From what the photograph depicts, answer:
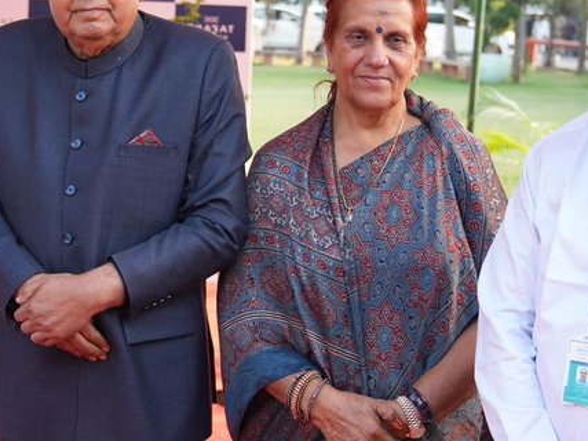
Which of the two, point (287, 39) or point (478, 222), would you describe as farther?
point (287, 39)

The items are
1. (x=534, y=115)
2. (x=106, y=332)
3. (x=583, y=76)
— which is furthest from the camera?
(x=583, y=76)

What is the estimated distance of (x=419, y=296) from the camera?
2358 mm

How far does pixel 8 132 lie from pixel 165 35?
0.37 m

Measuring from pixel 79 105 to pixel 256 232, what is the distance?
427 mm

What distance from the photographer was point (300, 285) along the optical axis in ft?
7.80

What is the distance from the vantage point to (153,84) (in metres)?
2.46

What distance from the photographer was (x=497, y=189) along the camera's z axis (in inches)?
99.5

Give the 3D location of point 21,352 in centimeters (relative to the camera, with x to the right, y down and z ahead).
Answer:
(-54, 26, 246)

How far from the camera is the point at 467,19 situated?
1158 inches

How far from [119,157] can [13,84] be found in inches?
11.3

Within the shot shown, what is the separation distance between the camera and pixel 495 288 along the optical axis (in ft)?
7.05

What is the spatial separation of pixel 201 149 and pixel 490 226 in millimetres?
564

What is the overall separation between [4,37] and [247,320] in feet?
2.55

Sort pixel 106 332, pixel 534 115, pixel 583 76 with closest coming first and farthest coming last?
pixel 106 332, pixel 534 115, pixel 583 76

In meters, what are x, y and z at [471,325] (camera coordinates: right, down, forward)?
(0.32, 0.19, 2.38)

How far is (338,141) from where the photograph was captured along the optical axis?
2.45 metres

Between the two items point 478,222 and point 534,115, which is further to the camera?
point 534,115

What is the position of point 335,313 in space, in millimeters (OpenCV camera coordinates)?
(73, 170, 2360)

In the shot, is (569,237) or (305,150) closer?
(569,237)

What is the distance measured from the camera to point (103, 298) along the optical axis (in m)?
2.32

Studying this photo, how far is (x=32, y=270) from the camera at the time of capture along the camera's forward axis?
7.77 feet

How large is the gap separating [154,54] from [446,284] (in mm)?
716
